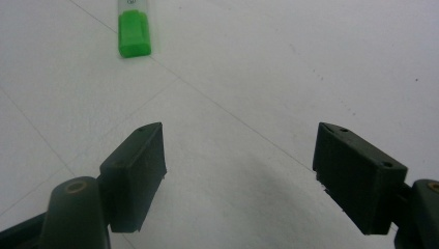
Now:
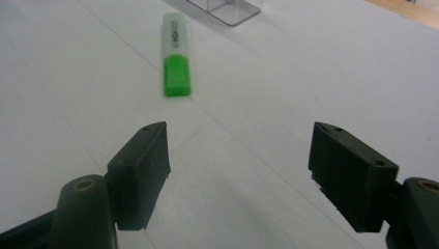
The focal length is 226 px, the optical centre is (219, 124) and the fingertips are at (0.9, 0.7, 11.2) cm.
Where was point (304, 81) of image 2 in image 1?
[280, 31]
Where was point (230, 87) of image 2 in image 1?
[196, 42]
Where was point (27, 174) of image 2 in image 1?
out of view
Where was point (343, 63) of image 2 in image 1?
[321, 10]
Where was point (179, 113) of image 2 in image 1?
[138, 74]
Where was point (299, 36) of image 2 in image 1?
out of view
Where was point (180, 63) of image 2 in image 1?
[135, 17]
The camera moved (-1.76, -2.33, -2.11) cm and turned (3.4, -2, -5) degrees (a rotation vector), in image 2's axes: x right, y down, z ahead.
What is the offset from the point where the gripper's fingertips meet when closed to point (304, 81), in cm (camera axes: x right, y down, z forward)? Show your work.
Same point in image 1: (280, 31)
Lens distortion: small
Without the rotation = (280, 31) rotated by (-3.4, 2, 5) degrees = (294, 51)
Shift in y = 51 − 81 = -30 px
Pixels from centre = 51 − 124 = -73 px
Depth = (focal length × move down − pixels from centre × move ahead) ÷ shift = (226 × (-2.33) − (-73) × (-2.11)) ÷ (-30) = (-526.58 − 154.03) ÷ (-30) = -680.61 ÷ (-30) = 22.7 cm
Right of the camera ≈ 8.7 cm
Down from the camera ≈ -4.3 cm
Offset = (right, down, depth) − fingertips = (8.7, -4.3, 22.7) − (0.9, 0.7, 11.2) = (7.8, -5.0, 11.5) cm
Is that point where the fingertips would close? no
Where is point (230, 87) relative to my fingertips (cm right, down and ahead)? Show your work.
Same point in image 1: (196, 42)
Lens distortion: small
Without the rotation = (196, 42) rotated by (-3.4, 2, 5) degrees = (211, 56)
Shift in y = 56 − 87 = -31 px
Pixels from centre = 56 − 124 = -68 px
Depth = (focal length × move down − pixels from centre × move ahead) ÷ shift = (226 × (-2.33) − (-68) × (-2.11)) ÷ (-31) = (-526.58 − 143.48) ÷ (-31) = -670.06 ÷ (-31) = 21.6 cm
Right of the camera = (x − centre x) × depth ÷ focal length = (230 − 219) × 21.6 ÷ 226 = 1.1 cm
Down from the camera = (y − centre y) × depth ÷ focal length = (87 − 124) × 21.6 ÷ 226 = -3.5 cm
Offset = (right, down, depth) − fingertips = (1.1, -3.5, 21.6) − (0.9, 0.7, 11.2) = (0.2, -4.2, 10.4) cm
Is that point where the fingertips would close? no
